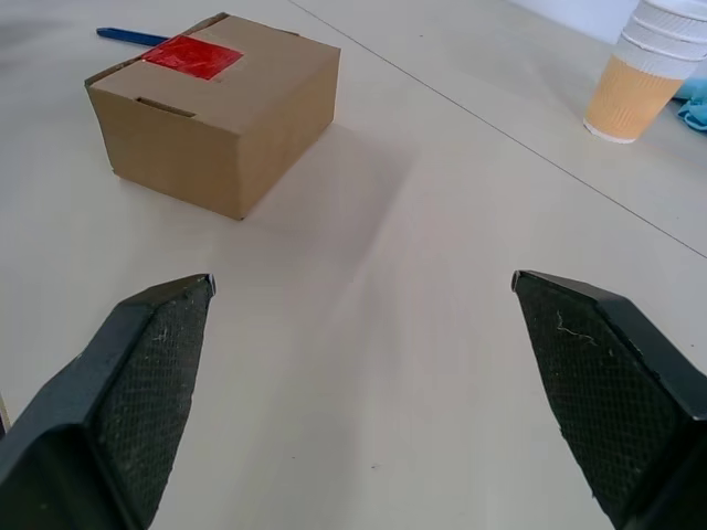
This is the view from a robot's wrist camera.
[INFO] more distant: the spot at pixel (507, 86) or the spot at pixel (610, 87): The spot at pixel (507, 86).
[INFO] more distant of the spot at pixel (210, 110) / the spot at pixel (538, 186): The spot at pixel (538, 186).
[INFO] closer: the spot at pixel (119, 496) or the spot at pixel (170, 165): The spot at pixel (119, 496).
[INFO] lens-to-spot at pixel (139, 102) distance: 212 mm.
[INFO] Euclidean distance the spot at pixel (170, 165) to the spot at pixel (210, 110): 40 mm.
